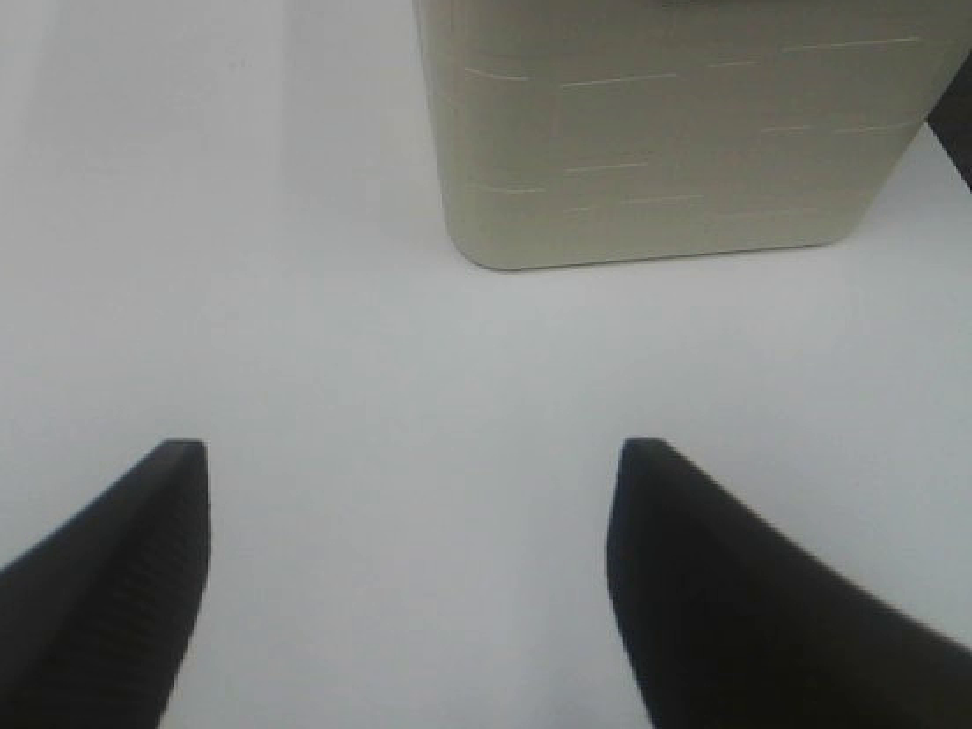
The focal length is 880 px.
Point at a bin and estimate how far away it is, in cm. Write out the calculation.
Position in the image: (675, 129)
Opposite edges: (425, 77), (951, 77)
Apparent size = 951 - 425 = 526 px
Physical size: about 20.5 cm
Depth = focal length * physical size / apparent size = 880 * 20.5 / 526 = 34.3 cm
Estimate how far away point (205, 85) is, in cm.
54.5
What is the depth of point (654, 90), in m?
0.341
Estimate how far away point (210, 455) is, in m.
0.389
